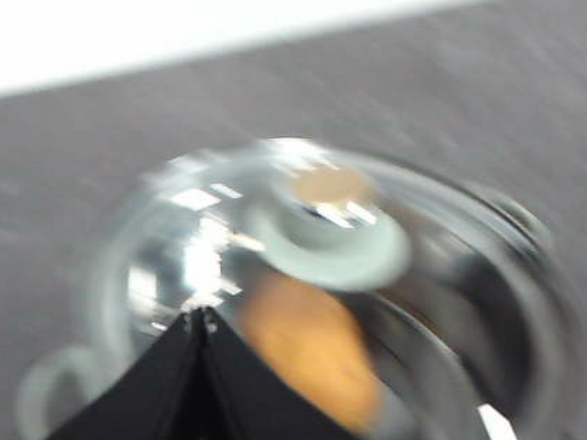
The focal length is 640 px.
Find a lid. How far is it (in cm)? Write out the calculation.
Position in the image: (309, 275)
Endpoints: (108, 233), (569, 349)
Apparent size = √((569 - 108)² + (349 - 233)²) = 475 px
Actual size ≈ 23.2 cm
Depth = focal length × actual size / apparent size = 640 × 23.2 / 475 = 31.3 cm
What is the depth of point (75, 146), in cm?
67.1
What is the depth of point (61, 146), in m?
0.67
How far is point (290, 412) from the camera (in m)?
0.09
